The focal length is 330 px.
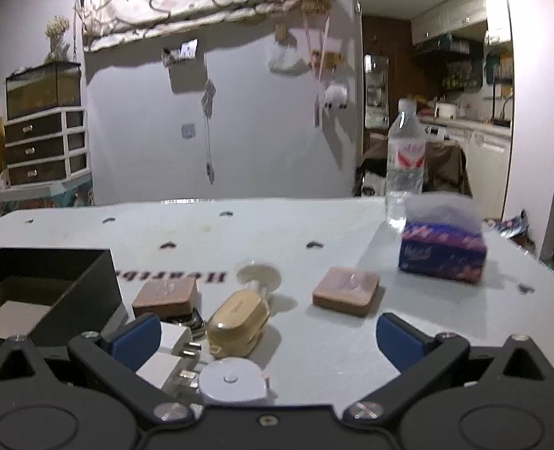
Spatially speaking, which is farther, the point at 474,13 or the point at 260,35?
the point at 474,13

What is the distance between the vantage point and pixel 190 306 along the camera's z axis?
1.046 feet

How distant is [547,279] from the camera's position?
360mm

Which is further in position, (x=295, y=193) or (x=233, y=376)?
(x=295, y=193)

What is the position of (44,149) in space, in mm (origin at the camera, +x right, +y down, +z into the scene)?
(-891, -296, 1032)

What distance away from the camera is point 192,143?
4.130ft

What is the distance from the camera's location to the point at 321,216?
0.628 m

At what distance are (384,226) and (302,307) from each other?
11.37 inches

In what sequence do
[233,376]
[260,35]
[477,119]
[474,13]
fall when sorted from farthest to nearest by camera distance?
[477,119]
[474,13]
[260,35]
[233,376]

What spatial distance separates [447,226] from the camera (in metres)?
0.399

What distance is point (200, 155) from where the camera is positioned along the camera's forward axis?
1275 mm

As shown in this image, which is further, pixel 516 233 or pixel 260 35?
pixel 516 233

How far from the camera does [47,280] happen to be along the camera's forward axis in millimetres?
349

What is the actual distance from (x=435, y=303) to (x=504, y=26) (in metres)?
2.033

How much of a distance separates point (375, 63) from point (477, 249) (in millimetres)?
3258

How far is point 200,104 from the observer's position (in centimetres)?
120.6

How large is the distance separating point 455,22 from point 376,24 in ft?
3.379

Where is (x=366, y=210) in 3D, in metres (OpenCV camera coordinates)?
(0.182, -0.030, 0.661)

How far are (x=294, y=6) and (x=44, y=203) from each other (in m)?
1.181

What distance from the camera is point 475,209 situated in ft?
1.263

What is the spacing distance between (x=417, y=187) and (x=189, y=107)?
96.7cm

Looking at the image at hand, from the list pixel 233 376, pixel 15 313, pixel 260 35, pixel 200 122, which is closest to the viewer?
pixel 233 376

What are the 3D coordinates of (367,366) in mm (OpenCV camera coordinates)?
(77, 120, 260)
